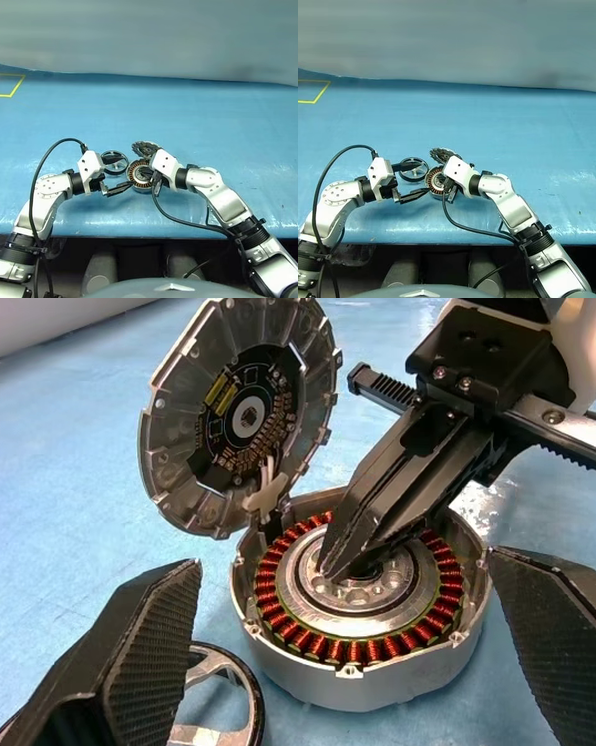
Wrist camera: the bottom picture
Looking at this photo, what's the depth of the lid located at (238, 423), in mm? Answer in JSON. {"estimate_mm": 147}
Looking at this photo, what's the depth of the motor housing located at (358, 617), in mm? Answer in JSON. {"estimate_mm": 142}
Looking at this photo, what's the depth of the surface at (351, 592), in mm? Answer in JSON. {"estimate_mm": 149}
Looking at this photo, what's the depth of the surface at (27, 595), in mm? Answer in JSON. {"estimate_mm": 201}
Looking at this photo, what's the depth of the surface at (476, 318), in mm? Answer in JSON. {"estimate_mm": 142}
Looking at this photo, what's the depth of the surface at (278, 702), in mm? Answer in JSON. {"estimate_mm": 151}
